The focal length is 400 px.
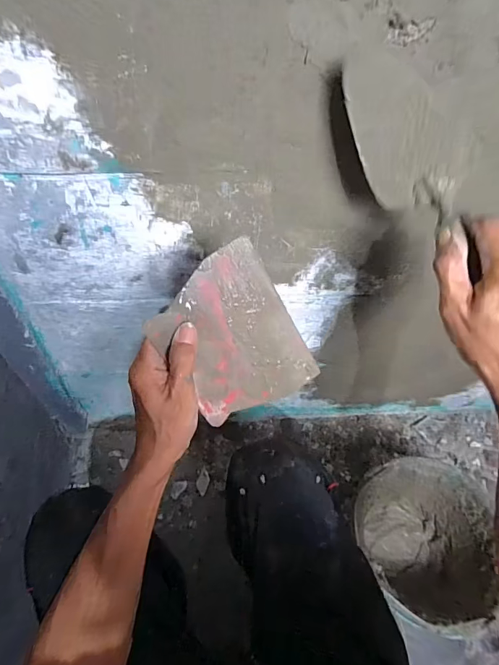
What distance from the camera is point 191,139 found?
0.392 meters

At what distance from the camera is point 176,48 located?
12.98 inches

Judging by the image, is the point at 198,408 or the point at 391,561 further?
the point at 391,561

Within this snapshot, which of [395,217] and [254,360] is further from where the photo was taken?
[395,217]

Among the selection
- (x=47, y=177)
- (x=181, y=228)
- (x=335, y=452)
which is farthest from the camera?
(x=335, y=452)

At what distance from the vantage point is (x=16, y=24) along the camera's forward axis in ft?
1.002

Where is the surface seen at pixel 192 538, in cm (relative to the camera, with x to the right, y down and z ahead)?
(-12.3, 43.5, 83.8)

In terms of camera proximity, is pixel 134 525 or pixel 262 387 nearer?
pixel 134 525

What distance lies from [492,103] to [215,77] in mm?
263

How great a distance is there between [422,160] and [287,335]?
201 mm

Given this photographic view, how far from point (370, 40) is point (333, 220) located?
0.188 meters

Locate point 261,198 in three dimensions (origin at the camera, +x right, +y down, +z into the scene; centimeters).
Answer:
(1.2, -15.1, 46.2)

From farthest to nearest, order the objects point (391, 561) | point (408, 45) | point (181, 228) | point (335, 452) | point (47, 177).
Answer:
point (335, 452)
point (391, 561)
point (181, 228)
point (47, 177)
point (408, 45)

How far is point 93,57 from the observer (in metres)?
0.331

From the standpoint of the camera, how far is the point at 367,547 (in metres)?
0.838

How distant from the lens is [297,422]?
0.988 m

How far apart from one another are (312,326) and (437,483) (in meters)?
0.422

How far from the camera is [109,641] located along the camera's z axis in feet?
1.153

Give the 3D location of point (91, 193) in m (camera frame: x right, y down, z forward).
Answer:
(-0.173, -0.151, 0.431)

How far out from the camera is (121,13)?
30.9 cm

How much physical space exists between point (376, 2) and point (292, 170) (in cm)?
15.0

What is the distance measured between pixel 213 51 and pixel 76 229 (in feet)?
0.814

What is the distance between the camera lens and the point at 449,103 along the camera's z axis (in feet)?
1.291
